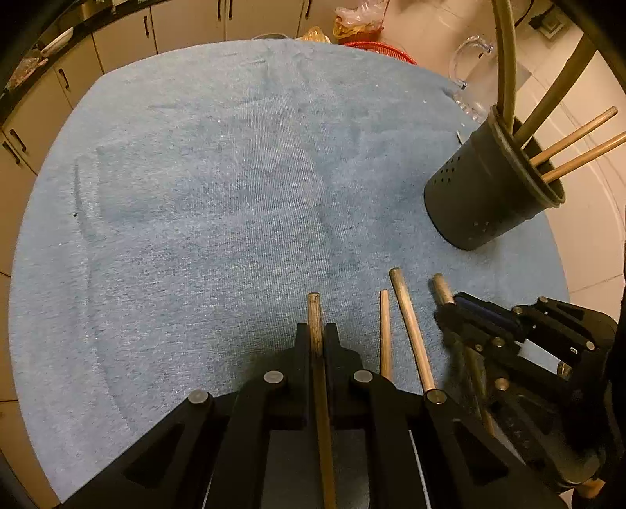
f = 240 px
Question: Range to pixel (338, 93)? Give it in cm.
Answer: Close to 20.0cm.

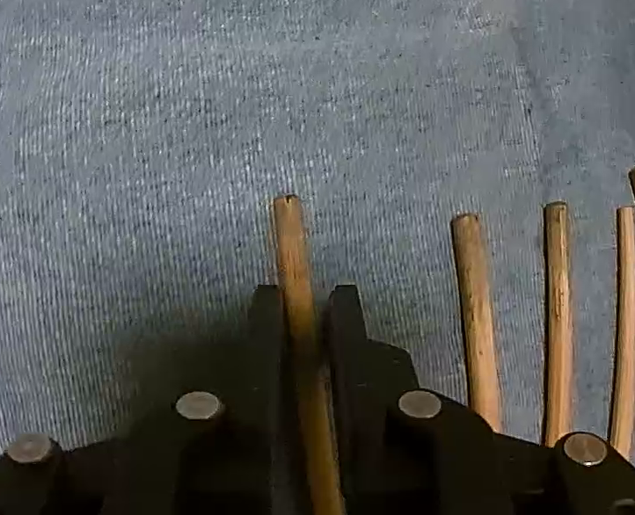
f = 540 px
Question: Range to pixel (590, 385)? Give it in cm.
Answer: Close to 15.0cm.

